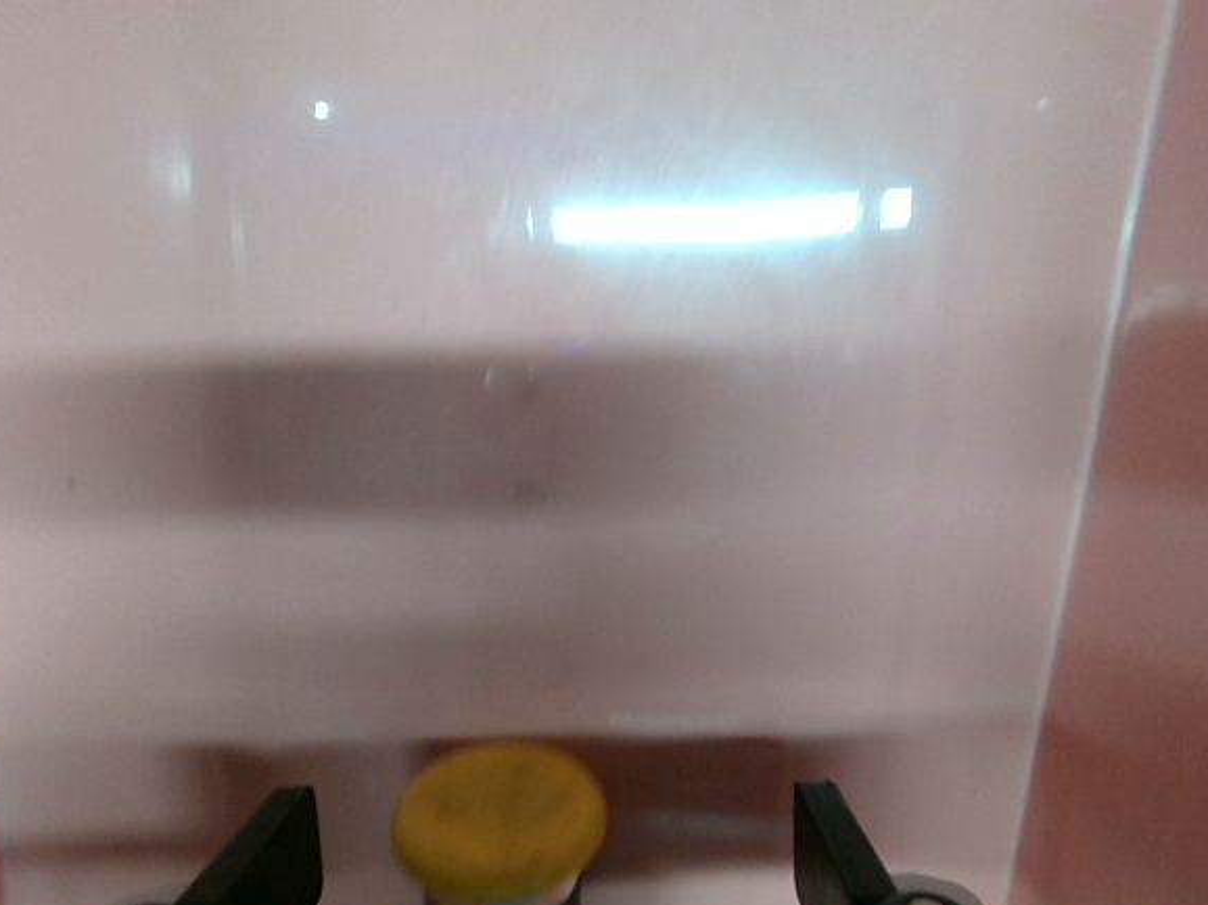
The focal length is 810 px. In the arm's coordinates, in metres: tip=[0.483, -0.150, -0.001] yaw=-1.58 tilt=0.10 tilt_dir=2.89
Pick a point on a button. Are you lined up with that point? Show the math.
Button: at (498, 839)
Where the gripper would land: (558, 799)
Error right in the image ≈ -0.010 m
Error up in the image ≈ 0.002 m
Image right, in the arm's axes = (cos(yaw), sin(yaw)) = (cos(-1.58), sin(-1.58)) = (-0.009, -1.000)
Image up, in the arm's axes = (-sin(yaw), cos(yaw)) = (1.000, -0.009)
Move = error right * image right + error up * image up = -0.010 * (-0.009, -1.000) + 0.002 * (1.000, -0.009) = (0.002, 0.010) m
Goal = tip + move = (0.483, -0.150) + (0.002, 0.010) = (0.485, -0.140) m
Length of the move = sqrt(0.002^2 + 0.010^2) = 0.010 m
Lined up (within 0.02 m)? 0.010 < 0.02, so yes
